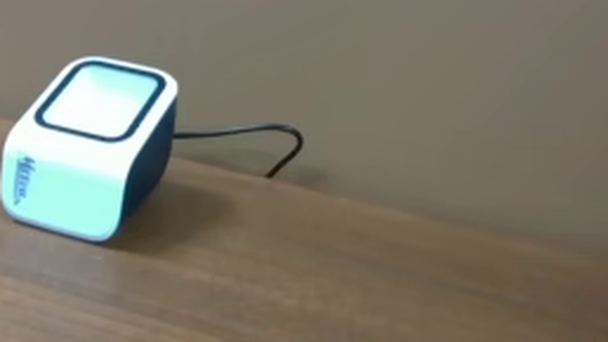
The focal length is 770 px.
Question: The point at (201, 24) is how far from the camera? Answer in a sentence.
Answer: The point at (201, 24) appears at a camera distance of 24.3 in.

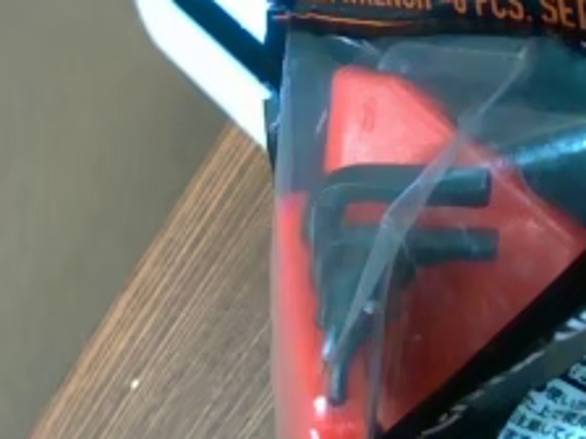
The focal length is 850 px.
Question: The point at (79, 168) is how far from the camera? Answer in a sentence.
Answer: The point at (79, 168) appears at a camera distance of 10.8 in.

